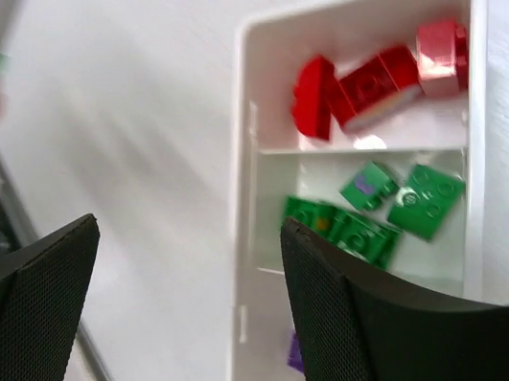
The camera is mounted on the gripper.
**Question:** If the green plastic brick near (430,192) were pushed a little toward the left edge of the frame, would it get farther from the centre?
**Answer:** no

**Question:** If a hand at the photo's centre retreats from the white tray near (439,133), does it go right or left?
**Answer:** left

